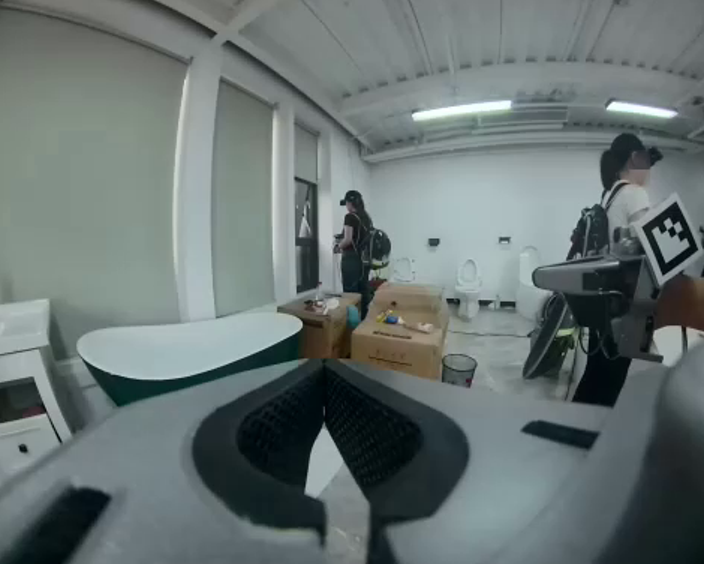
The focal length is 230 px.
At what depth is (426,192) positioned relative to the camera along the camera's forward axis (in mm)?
3779

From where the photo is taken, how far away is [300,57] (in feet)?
5.184

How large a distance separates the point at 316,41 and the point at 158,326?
8.829 feet

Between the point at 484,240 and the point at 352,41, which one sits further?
the point at 484,240

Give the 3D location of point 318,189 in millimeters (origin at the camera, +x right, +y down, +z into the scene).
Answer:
(-454, -1276, 2927)

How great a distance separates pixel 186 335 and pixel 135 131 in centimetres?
139.8

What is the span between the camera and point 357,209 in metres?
2.414

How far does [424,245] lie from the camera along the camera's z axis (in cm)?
394.3

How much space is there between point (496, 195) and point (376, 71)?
2710mm

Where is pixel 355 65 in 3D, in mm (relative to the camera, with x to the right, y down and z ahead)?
(109, -2293, 1776)

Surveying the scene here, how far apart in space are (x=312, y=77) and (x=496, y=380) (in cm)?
353.5

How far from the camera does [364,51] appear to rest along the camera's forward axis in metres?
1.567

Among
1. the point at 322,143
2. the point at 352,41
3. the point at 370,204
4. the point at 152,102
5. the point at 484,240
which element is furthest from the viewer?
the point at 370,204

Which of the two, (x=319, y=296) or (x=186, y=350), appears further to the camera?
(x=319, y=296)

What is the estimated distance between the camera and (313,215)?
9.845 ft

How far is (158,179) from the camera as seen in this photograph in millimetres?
1086

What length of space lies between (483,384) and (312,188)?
2.943 meters

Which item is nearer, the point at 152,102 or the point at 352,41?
the point at 152,102

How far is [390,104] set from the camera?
2.283 metres

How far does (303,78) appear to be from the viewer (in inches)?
69.94

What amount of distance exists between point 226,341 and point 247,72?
2305mm

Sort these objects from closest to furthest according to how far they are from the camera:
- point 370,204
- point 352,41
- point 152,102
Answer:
point 152,102 < point 352,41 < point 370,204

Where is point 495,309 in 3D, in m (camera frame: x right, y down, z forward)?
(2.349, 0.499, 3.490)
